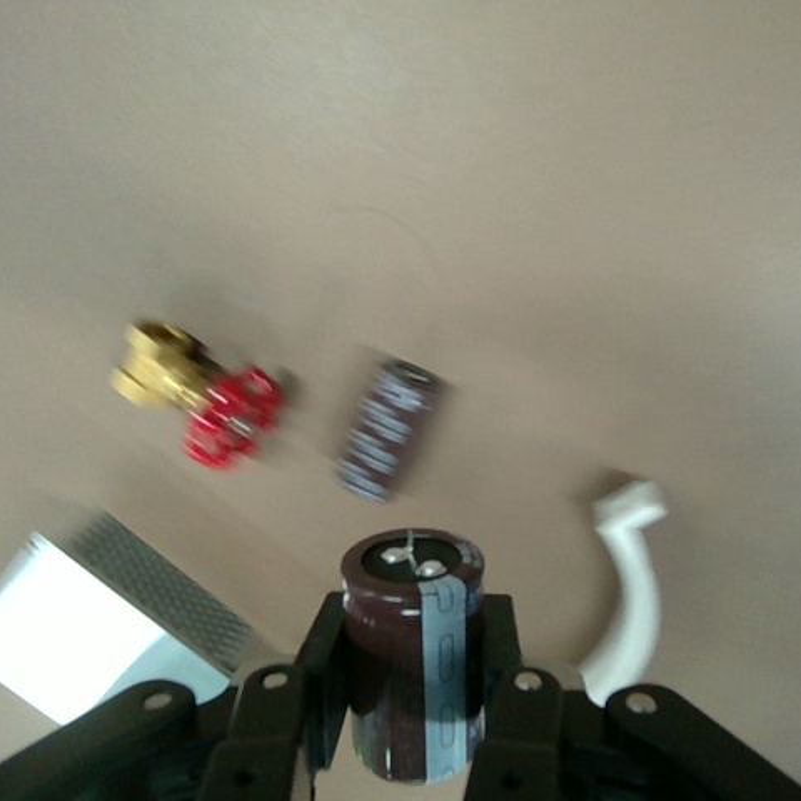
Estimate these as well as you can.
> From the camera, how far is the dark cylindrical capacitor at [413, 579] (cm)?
around 13.4 centimeters
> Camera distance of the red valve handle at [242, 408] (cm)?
around 28.3 centimeters
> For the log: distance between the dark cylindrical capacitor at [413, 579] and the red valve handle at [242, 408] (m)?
around 0.175 meters
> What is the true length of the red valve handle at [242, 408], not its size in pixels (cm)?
around 4.8 centimeters
